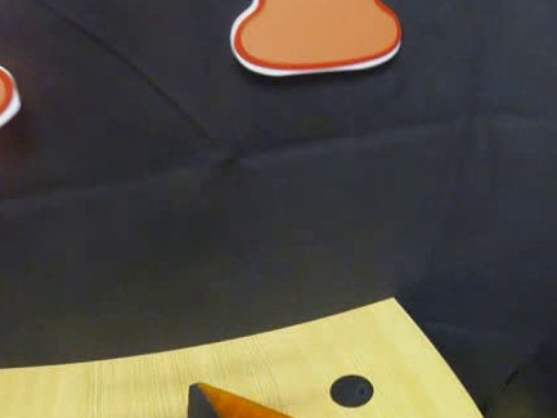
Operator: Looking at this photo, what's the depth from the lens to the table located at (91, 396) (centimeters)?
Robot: 41.6 centimeters
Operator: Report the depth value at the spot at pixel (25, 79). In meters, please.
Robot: 0.228 meters
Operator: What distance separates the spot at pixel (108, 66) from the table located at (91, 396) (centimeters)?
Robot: 41.9 centimeters
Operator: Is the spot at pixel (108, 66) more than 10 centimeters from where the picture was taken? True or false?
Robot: True
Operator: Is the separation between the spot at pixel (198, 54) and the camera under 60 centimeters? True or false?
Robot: True
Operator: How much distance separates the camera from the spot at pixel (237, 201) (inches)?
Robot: 14.6 inches
